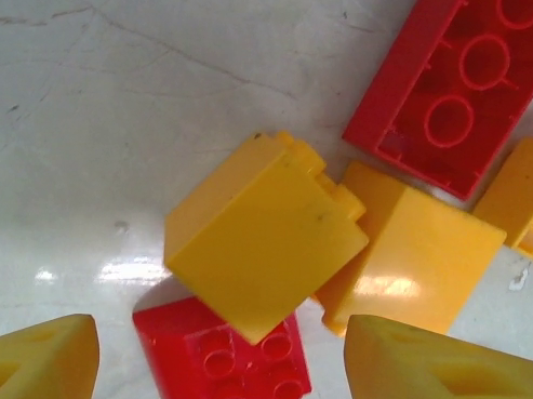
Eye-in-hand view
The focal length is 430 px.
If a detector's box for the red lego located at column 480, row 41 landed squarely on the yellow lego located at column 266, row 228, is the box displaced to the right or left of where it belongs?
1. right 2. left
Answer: 2
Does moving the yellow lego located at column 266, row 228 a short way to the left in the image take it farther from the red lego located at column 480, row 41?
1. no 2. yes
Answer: 2
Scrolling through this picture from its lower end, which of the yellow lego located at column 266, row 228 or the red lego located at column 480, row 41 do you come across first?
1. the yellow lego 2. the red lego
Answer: 1
